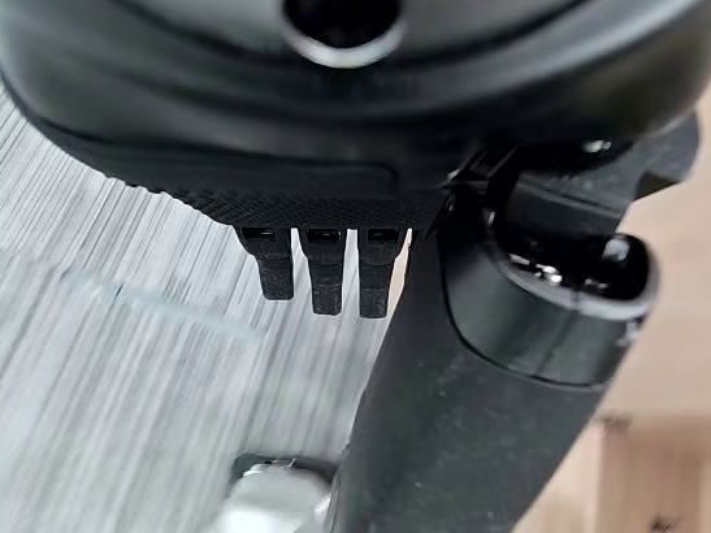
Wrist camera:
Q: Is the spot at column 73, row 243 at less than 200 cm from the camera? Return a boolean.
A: true
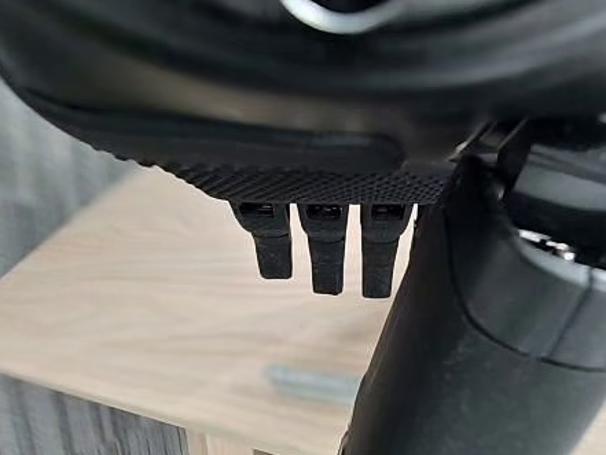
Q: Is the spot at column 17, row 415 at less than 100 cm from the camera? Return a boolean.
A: true
